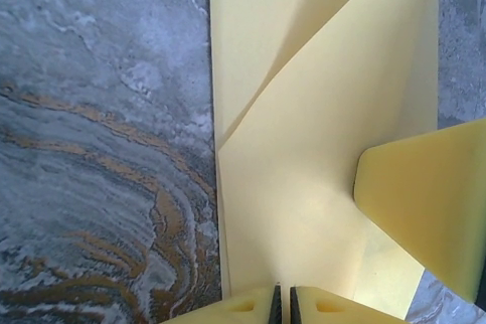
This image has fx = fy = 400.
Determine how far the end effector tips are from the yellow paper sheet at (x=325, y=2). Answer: approx. 0.076 meters
